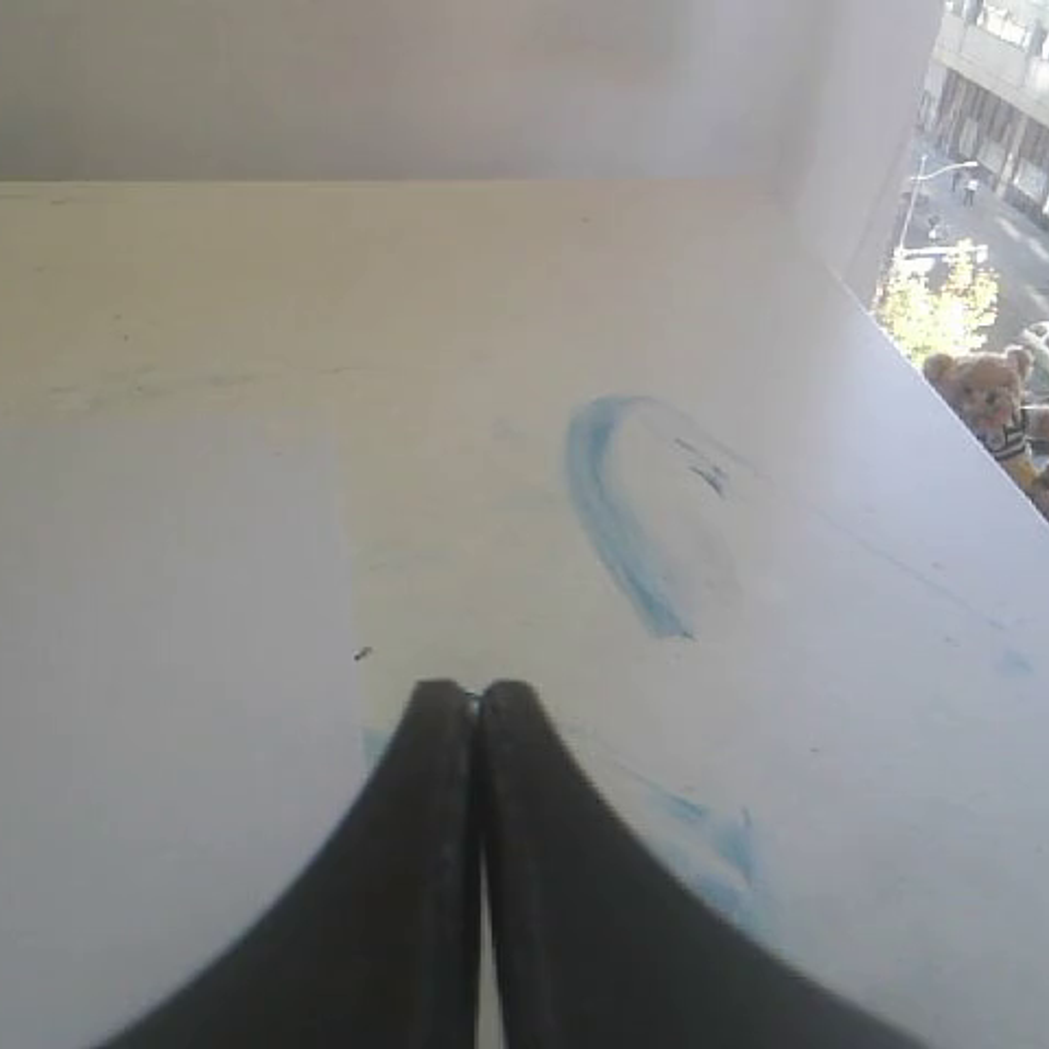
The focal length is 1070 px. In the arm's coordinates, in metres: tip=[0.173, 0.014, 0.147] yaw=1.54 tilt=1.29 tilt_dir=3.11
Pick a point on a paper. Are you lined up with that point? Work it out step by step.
Paper: at (44, 658)
Where the gripper would land if it went straight down: below the picture
Gap right in the picture ≈ -0.121 m
Gap up in the picture ≈ 0.160 m
Picture right, in the arm's axes = (cos(yaw), sin(yaw)) = (cos(1.54), sin(1.54)) = (0.031, 1.000)
Picture up, in the arm's axes = (-sin(yaw), cos(yaw)) = (-1.000, 0.031)
Move = gap right × picture right + gap up × picture up = -0.121 × (0.031, 1.000) + 0.160 × (-1.000, 0.031) = (-0.164, -0.116) m
New position = tip + move = (0.173, 0.014) + (-0.164, -0.116) = (0.009, -0.102) m
Distance to move = √((-0.164)² + (-0.116)²) = 0.201 m
Lined up (within 0.02 m)? 0.201 ≥ 0.02, so no
